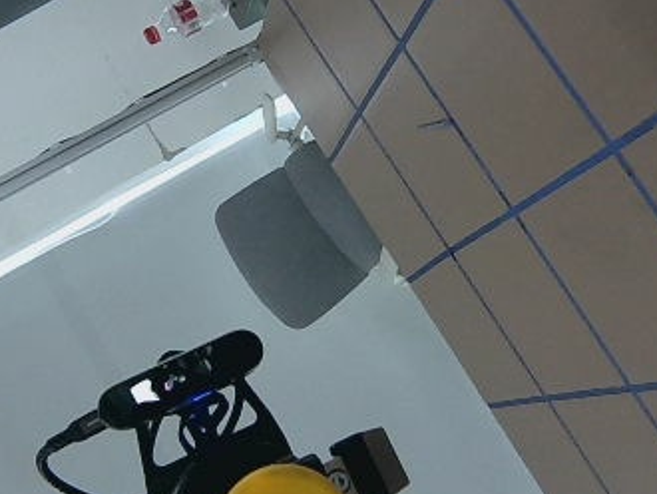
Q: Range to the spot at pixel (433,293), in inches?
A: about 58.2 inches
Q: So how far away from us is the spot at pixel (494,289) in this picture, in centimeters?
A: about 126.3 centimeters
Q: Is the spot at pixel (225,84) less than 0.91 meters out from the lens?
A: no
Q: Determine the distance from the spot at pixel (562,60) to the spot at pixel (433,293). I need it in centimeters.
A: about 66.2 centimeters
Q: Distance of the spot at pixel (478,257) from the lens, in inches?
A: about 49.4 inches
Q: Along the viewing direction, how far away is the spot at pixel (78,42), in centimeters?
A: about 281.3 centimeters
